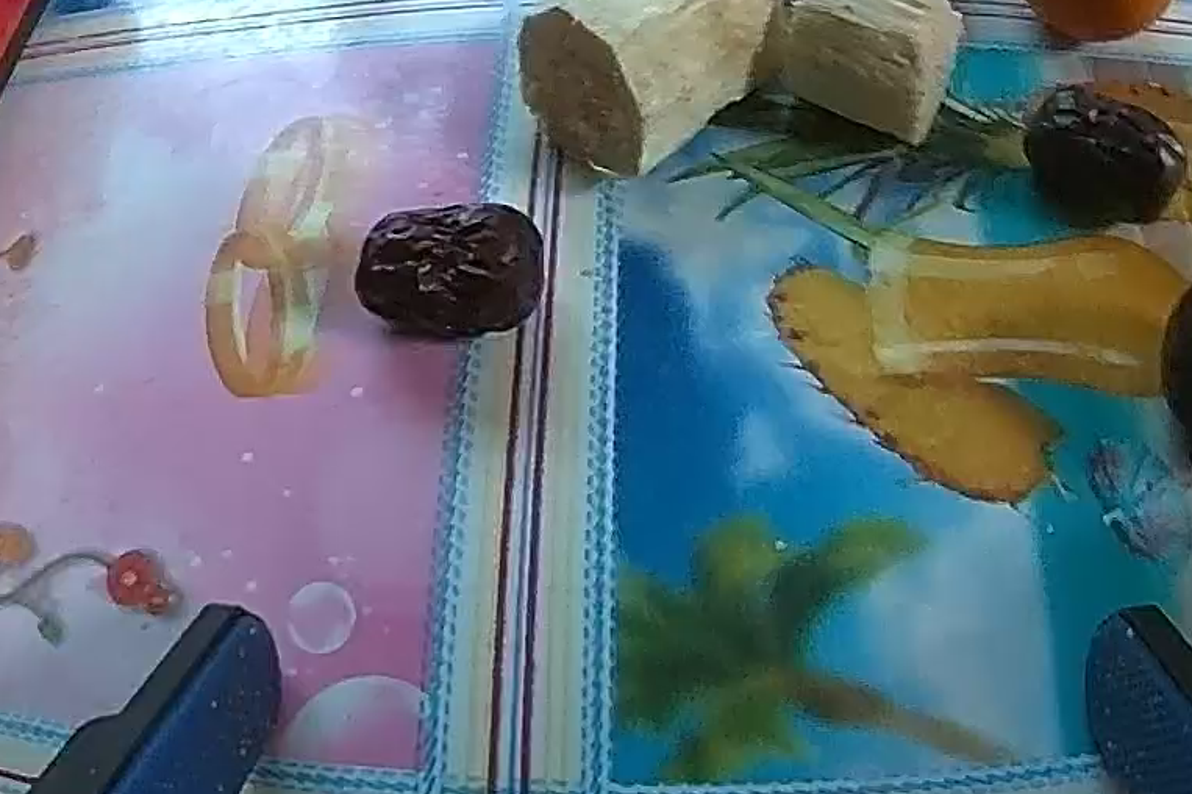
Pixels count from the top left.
Query: Ignoring how they appear in the image, which is bigger: the dark red date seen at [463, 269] or the pale cut sugarcane chunk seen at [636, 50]?
Result: pale cut sugarcane chunk
Query: Measured from the pale cut sugarcane chunk, is the dark red date up or down in the camera frame?
Result: down
